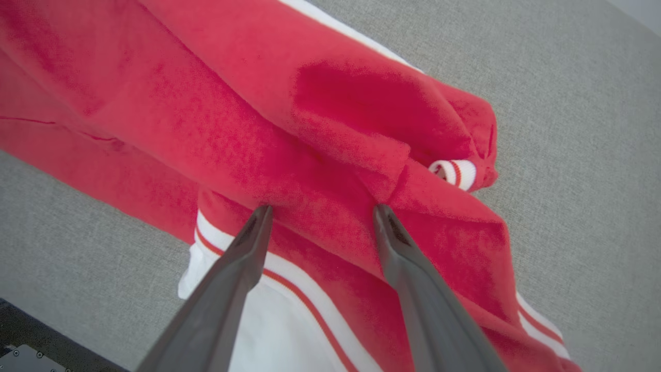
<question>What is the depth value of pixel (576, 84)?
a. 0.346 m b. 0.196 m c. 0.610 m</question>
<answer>b.</answer>
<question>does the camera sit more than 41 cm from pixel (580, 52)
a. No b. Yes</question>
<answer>a.</answer>
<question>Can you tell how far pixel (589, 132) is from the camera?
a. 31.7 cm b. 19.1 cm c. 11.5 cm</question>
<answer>b.</answer>
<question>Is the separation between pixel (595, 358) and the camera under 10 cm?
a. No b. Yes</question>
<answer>a.</answer>
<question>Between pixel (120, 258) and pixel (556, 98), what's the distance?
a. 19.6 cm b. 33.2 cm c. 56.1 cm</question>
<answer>b.</answer>
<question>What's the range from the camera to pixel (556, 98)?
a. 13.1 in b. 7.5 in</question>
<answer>b.</answer>
